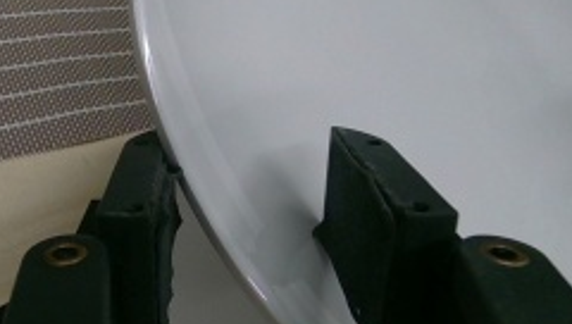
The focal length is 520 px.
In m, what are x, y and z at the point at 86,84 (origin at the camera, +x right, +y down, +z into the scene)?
(-0.081, -0.031, 0.200)

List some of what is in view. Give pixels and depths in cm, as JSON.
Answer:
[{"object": "plate", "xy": [370, 41], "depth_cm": 16.3}]

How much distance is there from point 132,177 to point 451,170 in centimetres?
10.9

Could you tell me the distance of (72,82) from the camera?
19.7cm

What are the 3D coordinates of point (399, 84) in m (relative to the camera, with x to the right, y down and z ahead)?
(0.034, -0.024, 0.165)

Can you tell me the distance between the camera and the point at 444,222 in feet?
0.253

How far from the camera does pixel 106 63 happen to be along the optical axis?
0.210m

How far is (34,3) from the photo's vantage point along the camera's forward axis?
205 mm

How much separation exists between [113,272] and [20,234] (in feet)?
0.351

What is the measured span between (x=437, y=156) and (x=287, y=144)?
64mm

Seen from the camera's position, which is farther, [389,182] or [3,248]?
[3,248]

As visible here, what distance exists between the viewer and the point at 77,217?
173mm

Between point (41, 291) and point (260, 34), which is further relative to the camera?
point (260, 34)

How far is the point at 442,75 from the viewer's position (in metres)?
0.178

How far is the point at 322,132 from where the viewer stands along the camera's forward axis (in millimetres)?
129

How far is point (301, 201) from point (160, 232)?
38 millimetres

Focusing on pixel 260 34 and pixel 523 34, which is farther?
pixel 523 34

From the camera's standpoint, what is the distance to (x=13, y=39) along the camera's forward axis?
0.192m
